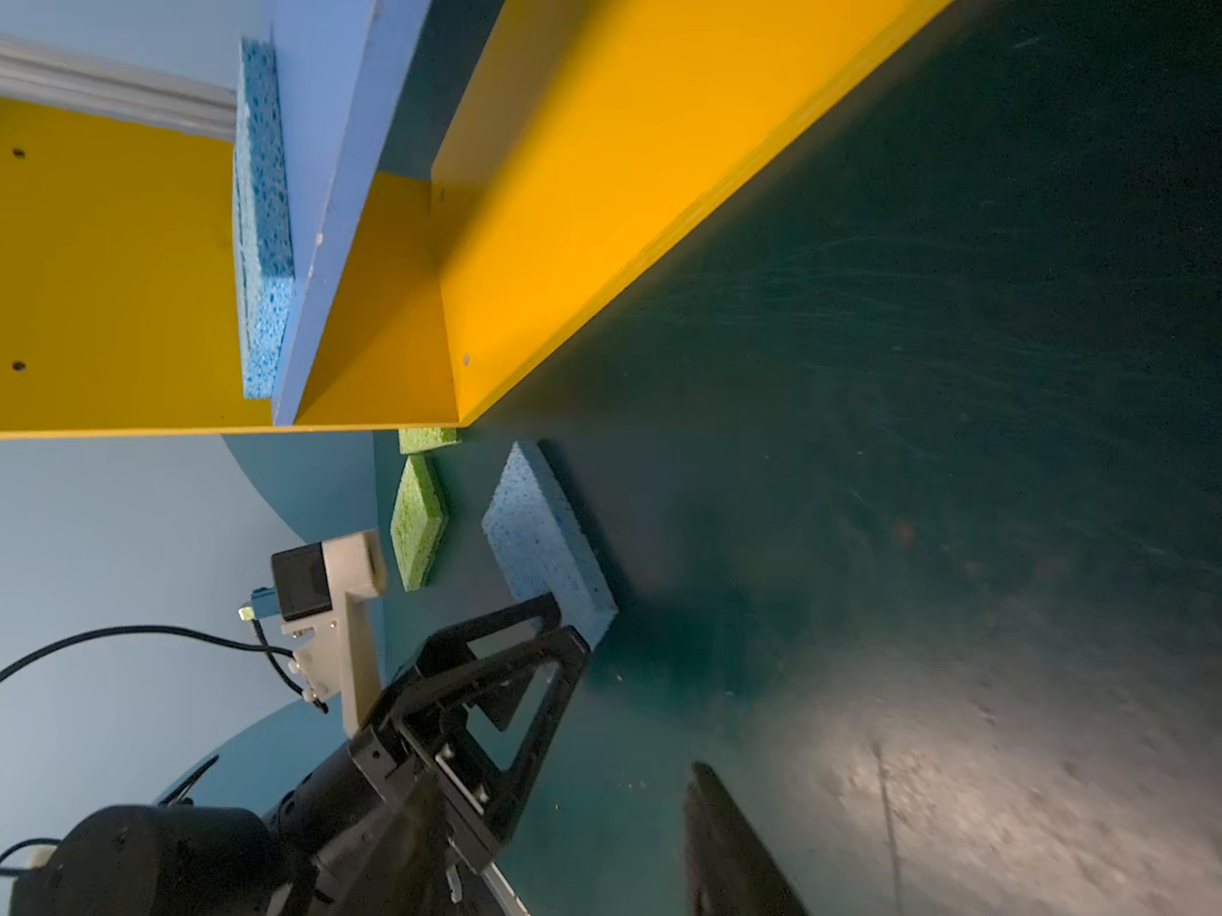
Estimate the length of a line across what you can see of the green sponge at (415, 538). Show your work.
Physical size ≈ 12.7 cm
Edges: (405, 589), (430, 466)
Apparent size = sqrt((430 - 405)^2 + (589 - 466)^2) = 126 px
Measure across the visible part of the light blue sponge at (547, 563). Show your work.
Physical size ≈ 12.1 cm
Edges: (502, 472), (589, 645)
Apparent size = sqrt((589 - 502)^2 + (645 - 472)^2) = 194 px
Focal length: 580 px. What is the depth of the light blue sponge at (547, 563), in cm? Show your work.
Distance = focal length * physical size / apparent size = 580 * 12.1 / 194 = 36.2 cm
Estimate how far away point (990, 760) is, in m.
0.16
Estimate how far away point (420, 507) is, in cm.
51.5
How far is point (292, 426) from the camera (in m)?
0.39
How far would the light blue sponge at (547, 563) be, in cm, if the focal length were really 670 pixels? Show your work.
Distance = focal length * physical size / apparent size = 670 * 12.1 / 194 = 41.8 cm
